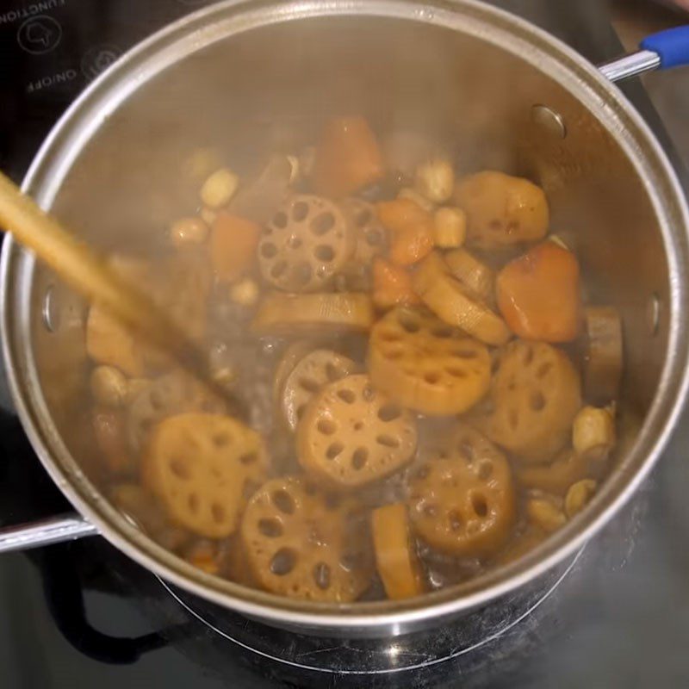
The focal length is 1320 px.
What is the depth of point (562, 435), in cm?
50.0
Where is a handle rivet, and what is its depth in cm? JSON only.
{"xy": [51, 309], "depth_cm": 48.9}
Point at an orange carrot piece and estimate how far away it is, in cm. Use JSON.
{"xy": [541, 294], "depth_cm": 52.9}
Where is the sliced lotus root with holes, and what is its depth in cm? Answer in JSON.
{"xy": [464, 496], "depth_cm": 48.3}
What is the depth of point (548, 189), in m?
0.547
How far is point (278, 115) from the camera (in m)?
0.558
